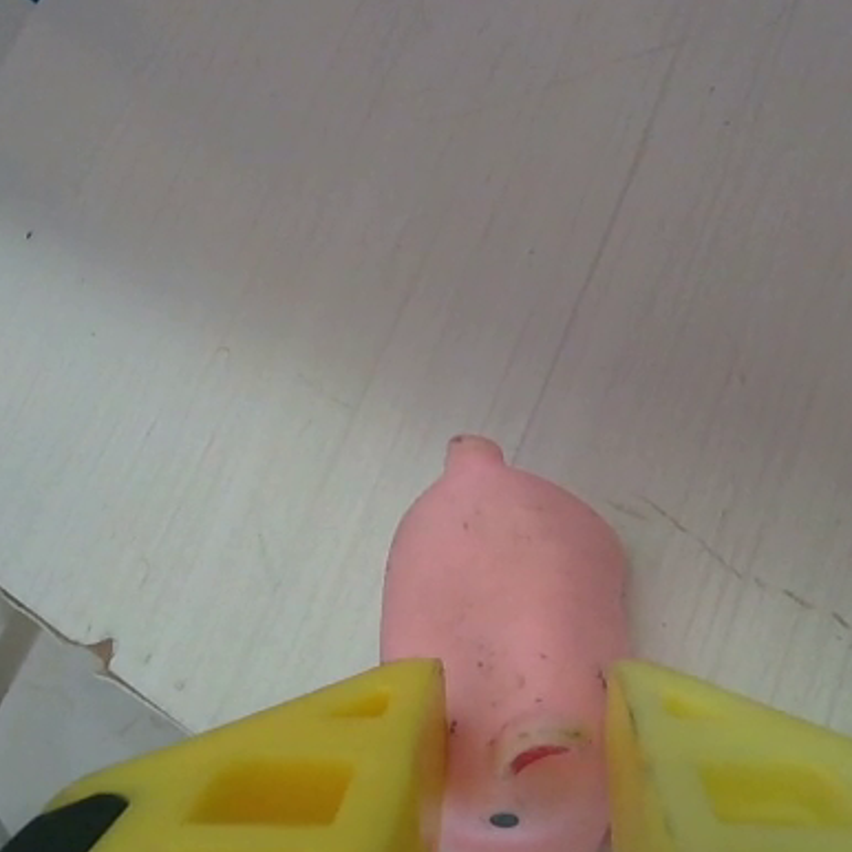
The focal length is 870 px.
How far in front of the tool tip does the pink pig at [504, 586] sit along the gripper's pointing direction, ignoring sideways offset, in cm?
0.6 centimeters

